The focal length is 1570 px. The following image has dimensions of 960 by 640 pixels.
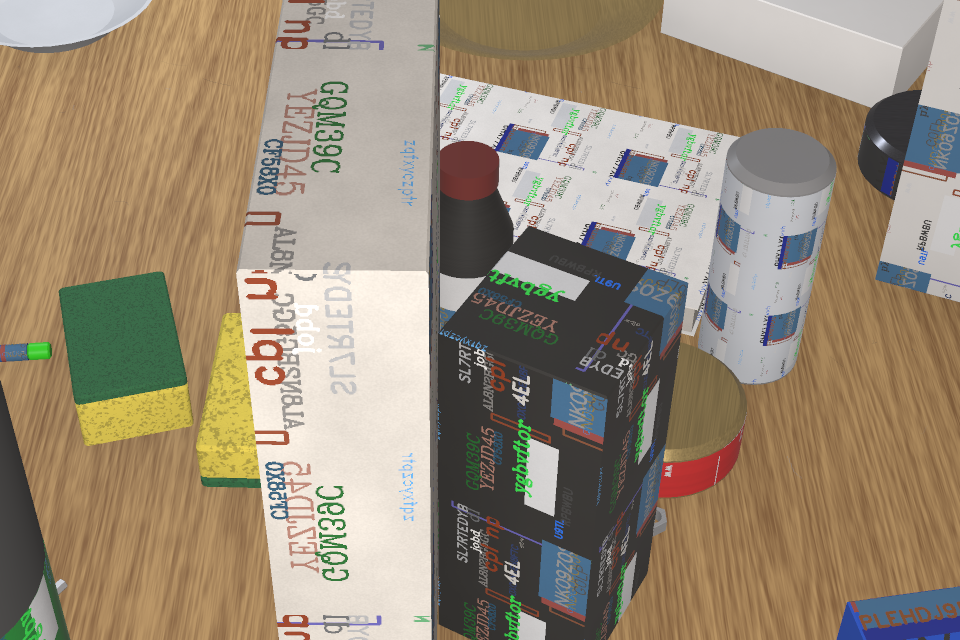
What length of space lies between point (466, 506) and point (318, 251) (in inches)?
9.18

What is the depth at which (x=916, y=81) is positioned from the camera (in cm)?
104.5

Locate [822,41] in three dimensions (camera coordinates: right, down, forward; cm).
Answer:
(22.1, -18.0, 101.3)

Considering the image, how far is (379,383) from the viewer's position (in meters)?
0.462

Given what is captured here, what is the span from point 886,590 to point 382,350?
373mm

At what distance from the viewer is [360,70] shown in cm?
50.6

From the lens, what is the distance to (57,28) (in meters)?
1.068

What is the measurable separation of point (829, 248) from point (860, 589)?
25.0cm

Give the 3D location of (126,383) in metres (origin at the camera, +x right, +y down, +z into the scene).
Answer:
(-0.174, 0.031, 0.773)

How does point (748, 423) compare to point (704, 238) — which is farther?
point (704, 238)

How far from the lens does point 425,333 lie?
1.471ft

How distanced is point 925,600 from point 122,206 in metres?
0.528

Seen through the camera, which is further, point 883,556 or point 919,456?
point 919,456

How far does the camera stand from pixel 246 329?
1.466 feet

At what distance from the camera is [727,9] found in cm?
104.1

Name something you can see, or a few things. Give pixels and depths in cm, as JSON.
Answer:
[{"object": "sponge", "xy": [124, 358], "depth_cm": 78.6}]

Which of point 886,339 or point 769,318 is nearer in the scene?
point 769,318

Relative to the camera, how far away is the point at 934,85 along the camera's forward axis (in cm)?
80.3
